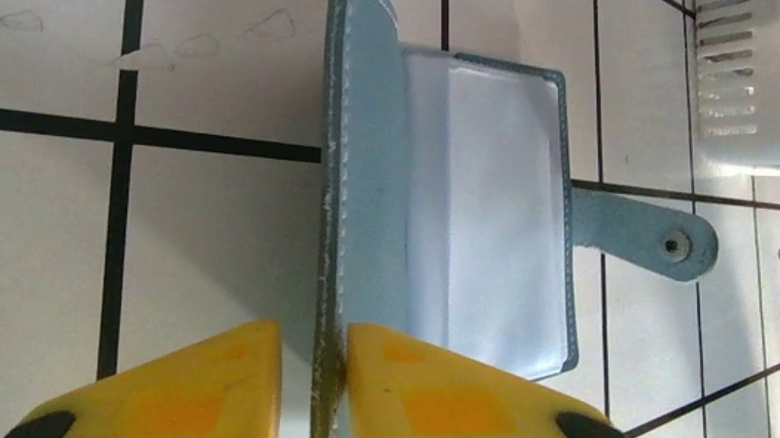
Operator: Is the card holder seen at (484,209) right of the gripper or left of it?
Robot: Right.
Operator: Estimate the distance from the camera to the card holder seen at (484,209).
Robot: 0.153 m.
